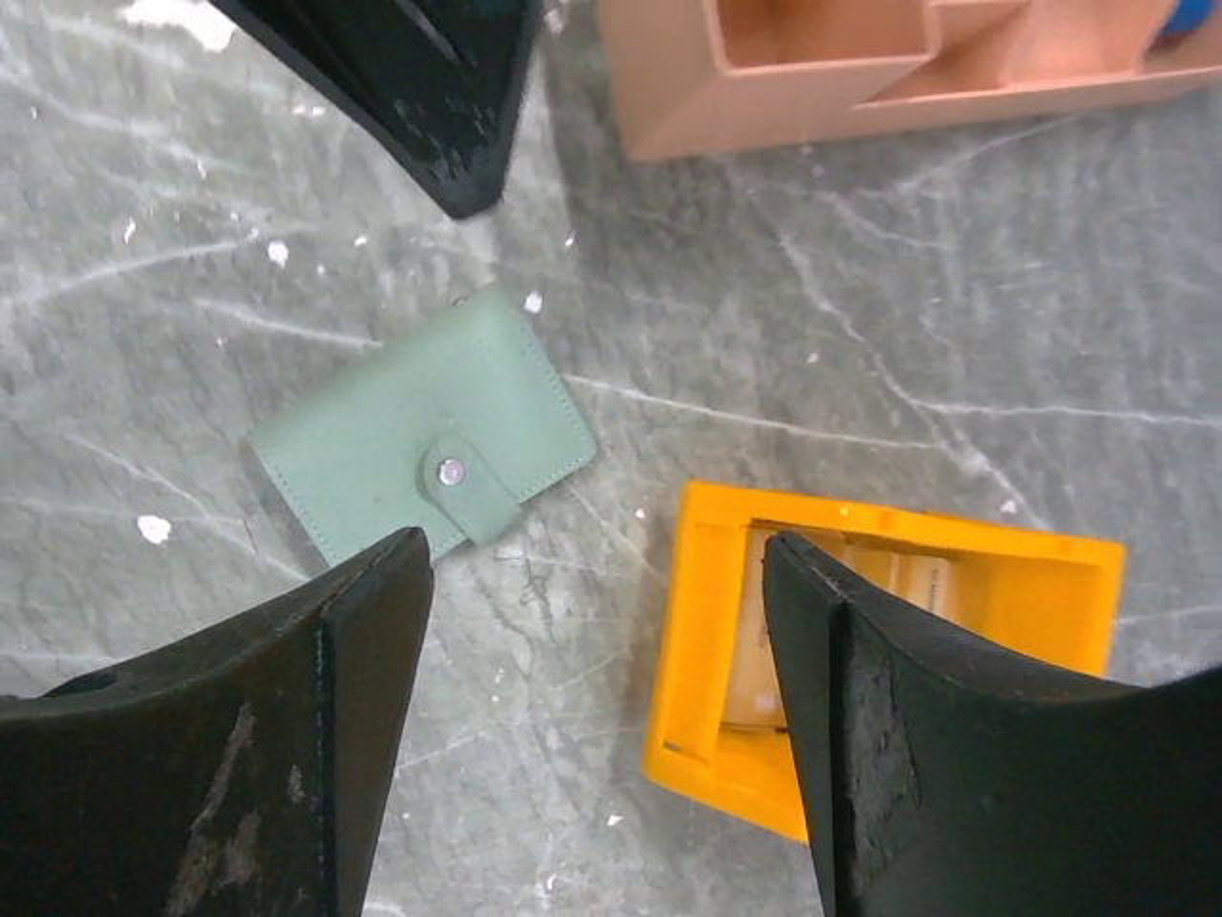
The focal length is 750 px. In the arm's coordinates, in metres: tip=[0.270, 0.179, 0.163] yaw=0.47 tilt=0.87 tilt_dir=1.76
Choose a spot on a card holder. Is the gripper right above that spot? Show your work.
Card holder: pixel (447, 428)
Going straight down, the gripper lands at: (501, 479)
Offset right in the picture ≈ -0.019 m
Offset up in the picture ≈ 0.018 m
Picture right, in the arm's axes = (cos(yaw), sin(yaw)) = (cos(0.47), sin(0.47)) = (0.892, 0.453)
Picture up, in the arm's axes = (-sin(yaw), cos(yaw)) = (-0.453, 0.892)
Move = offset right × picture right + offset up × picture up = -0.019 × (0.892, 0.453) + 0.018 × (-0.453, 0.892) = (-0.025, 0.007) m
New position = tip + move = (0.270, 0.179) + (-0.025, 0.007) = (0.245, 0.186) m
Length of the move = √((-0.025)² + 0.007²) = 0.026 m
Lined up (within 0.02 m)? 0.026 ≥ 0.02, so no
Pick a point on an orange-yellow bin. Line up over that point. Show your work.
Orange-yellow bin: pixel (1037, 591)
Going straight down, the gripper lands at: (501, 479)
Offset right in the picture ≈ 0.231 m
Offset up in the picture ≈ -0.052 m
Picture right, in the arm's axes = (cos(yaw), sin(yaw)) = (cos(0.47), sin(0.47)) = (0.892, 0.453)
Picture up, in the arm's axes = (-sin(yaw), cos(yaw)) = (-0.453, 0.892)
Move = offset right × picture right + offset up × picture up = 0.231 × (0.892, 0.453) + (-0.052) × (-0.453, 0.892) = (0.230, 0.058) m
New position = tip + move = (0.270, 0.179) + (0.230, 0.058) = (0.500, 0.237) m
Length of the move = √(0.230² + 0.058²) = 0.237 m
Already lined up (within 0.02 m)? 0.237 ≥ 0.02, so no
